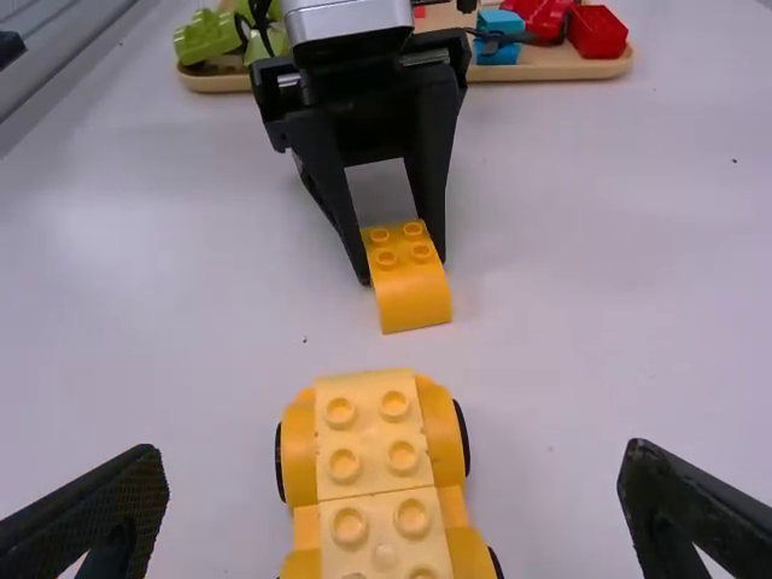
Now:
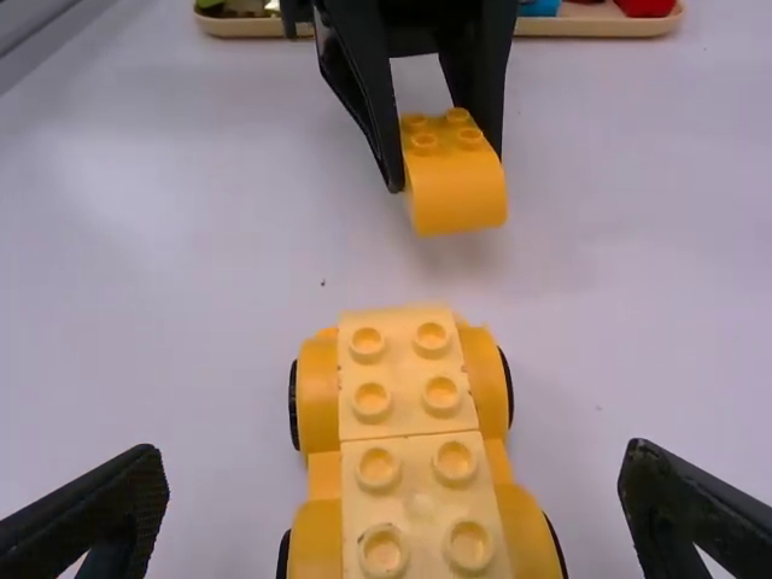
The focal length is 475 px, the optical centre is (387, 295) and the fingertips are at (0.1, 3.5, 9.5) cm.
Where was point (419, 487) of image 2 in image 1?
[383, 539]
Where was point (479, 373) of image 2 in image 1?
[437, 428]
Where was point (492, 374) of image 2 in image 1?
[449, 429]
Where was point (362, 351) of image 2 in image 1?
[335, 420]
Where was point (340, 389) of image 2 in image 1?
[318, 453]
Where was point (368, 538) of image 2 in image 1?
out of view
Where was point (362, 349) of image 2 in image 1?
[335, 418]
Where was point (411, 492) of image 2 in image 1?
[377, 544]
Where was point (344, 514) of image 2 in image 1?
[322, 565]
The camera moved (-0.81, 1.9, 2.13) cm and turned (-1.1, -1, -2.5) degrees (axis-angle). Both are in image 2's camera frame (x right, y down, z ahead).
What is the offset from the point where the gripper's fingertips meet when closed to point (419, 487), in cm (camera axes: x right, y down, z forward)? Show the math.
In image 1: (383, 539)
Lens distortion: small
Corrected for the turn = (383, 539) rotated by (1.1, 1, 2.5) degrees = (381, 527)
Disparity in y = 527 − 487 = 40 px
Pixels from centre = 527 − 295 = 232 px
Depth = (focal length × move down − pixels from centre × move ahead) ÷ disparity = (475 × 1.9 − 232 × 2.13) ÷ 40 = (902.5 − 494.16) ÷ 40 = 408.34 ÷ 40 = 10.2 cm
Right of the camera = (x − centre x) × depth ÷ focal length = (419 − 387) × 10.2 ÷ 475 = 0.7 cm
Down from the camera = (y − centre y) × depth ÷ focal length = (487 − 295) × 10.2 ÷ 475 = 4.1 cm
From the fingertips = (right, down, depth) − fingertips = (0.7, 4.1, 10.2) − (0.1, 3.5, 9.5) = (0.6, 0.6, 0.7) cm
Is that point where the fingertips would close? yes
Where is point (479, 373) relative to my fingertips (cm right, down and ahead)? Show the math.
In image 1: (437, 428)
Lens distortion: small
Corrected for the turn = (437, 428) rotated by (1.1, 1, 2.5) degrees = (439, 421)
Disparity in y = 421 − 373 = 48 px
Pixels from centre = 421 − 295 = 126 px
Depth = (focal length × move down − pixels from centre × move ahead) ÷ disparity = (475 × 1.9 − 126 × 2.13) ÷ 48 = (902.5 − 268.38) ÷ 48 = 634.12 ÷ 48 = 13.2 cm
Right of the camera = (x − centre x) × depth ÷ focal length = (479 − 387) × 13.2 ÷ 475 = 2.6 cm
Down from the camera = (y − centre y) × depth ÷ focal length = (373 − 295) × 13.2 ÷ 475 = 2.2 cm
From the fingertips = (right, down, depth) − fingertips = (2.6, 2.2, 13.2) − (0.1, 3.5, 9.5) = (2.5, -1.3, 3.7) cm
Is that point where the fingertips would close? no
